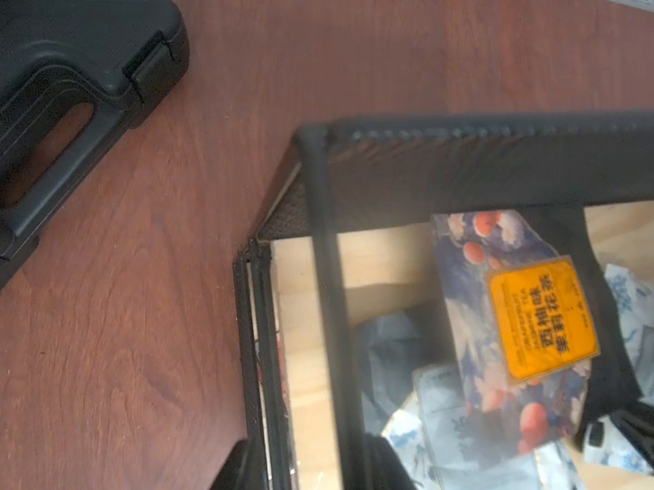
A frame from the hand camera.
**Question:** From the camera, how far is the surface at (580, 381)?
a: 86 mm
b: 307 mm
c: 45 mm
d: 162 mm
**Answer:** d

**Question:** From the camera, how far is the surface at (162, 136)?
a: 442 mm
b: 1098 mm
c: 280 mm
d: 697 mm
**Answer:** c

**Question:** From the camera, how far is the surface at (216, 340)?
a: 571 mm
b: 1152 mm
c: 2324 mm
d: 283 mm
**Answer:** d

**Question:** From the camera, how far is the surface at (237, 39)?
a: 180 mm
b: 304 mm
**Answer:** b

**Question:** From the camera, how far is the surface at (276, 391)?
a: 1568 mm
b: 751 mm
c: 360 mm
d: 172 mm
**Answer:** d

